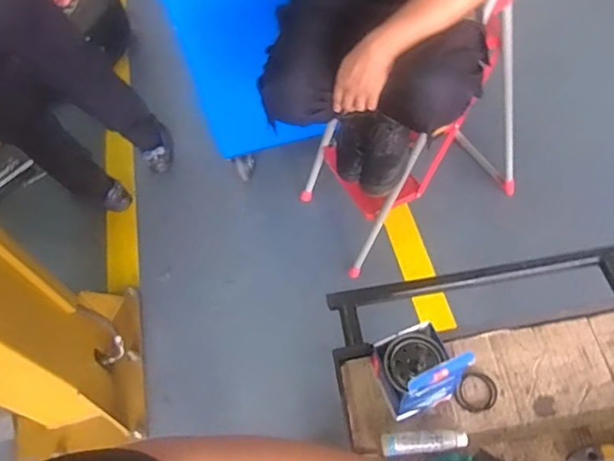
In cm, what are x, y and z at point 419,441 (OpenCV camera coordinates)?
(13.6, 25.5, 62.4)

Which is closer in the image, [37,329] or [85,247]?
[37,329]

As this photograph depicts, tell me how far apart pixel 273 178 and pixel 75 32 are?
30.61 inches

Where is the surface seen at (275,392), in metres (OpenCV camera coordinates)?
(-0.089, 0.470, 1.516)

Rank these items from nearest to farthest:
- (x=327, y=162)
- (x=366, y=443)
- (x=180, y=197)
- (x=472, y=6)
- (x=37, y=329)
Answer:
(x=366, y=443) → (x=472, y=6) → (x=37, y=329) → (x=327, y=162) → (x=180, y=197)

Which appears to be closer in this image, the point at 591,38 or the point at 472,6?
the point at 472,6

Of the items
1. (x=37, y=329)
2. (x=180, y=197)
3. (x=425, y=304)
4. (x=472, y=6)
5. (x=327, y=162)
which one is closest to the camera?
(x=472, y=6)

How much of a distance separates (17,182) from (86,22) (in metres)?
0.73

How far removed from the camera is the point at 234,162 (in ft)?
6.12

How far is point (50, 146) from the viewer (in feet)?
5.52

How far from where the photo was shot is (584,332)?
2.264 feet

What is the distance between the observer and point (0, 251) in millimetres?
1239

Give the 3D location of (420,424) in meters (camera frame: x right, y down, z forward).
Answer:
(0.145, 0.248, 0.658)

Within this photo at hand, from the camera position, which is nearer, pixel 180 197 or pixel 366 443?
pixel 366 443

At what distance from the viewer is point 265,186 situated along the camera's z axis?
1882mm

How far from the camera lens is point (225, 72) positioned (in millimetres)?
1691

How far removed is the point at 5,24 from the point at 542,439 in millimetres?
1558

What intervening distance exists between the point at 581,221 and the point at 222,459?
5.088 ft

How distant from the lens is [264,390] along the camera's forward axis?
5.029 feet

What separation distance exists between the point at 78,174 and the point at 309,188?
0.78m

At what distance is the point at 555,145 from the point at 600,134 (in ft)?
0.47

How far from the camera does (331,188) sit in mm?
1813

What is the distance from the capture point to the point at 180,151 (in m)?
1.94
